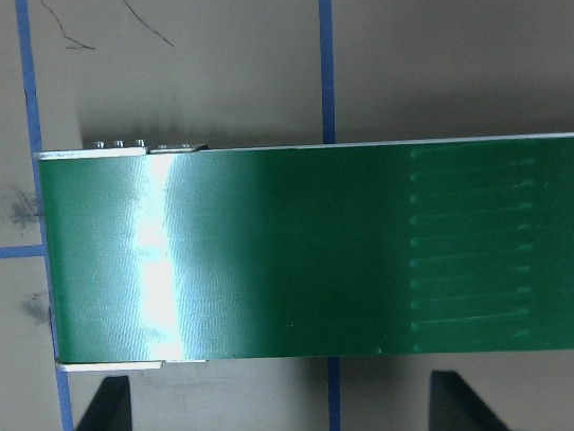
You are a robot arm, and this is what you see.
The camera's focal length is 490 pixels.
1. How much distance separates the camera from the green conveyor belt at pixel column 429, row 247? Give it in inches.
13.4
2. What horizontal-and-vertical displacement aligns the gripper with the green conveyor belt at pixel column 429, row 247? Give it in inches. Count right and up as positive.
+4.8, +0.5
